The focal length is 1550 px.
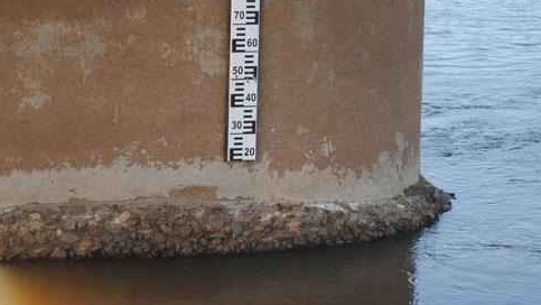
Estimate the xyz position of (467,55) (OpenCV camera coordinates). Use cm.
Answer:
(148, -73, 1163)

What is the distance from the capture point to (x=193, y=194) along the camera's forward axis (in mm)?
7067

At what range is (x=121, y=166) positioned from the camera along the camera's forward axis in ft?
22.9

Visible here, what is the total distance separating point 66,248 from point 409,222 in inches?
66.6

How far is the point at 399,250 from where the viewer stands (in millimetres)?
7373

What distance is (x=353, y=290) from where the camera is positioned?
6909mm

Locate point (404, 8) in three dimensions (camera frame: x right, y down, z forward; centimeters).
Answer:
(63, -68, 727)

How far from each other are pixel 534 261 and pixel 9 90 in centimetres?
259

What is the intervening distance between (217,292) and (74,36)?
1286 millimetres

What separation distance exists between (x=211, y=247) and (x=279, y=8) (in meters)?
1.14

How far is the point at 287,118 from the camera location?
7.08m

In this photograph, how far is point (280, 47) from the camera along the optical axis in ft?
22.9

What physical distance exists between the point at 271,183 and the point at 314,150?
0.25 m

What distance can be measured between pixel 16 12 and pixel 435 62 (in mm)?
5206

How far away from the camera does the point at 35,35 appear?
22.1ft

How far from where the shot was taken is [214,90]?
696cm

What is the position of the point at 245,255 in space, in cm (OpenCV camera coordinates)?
(-11, 47, 715)

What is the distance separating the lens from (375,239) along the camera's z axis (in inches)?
292
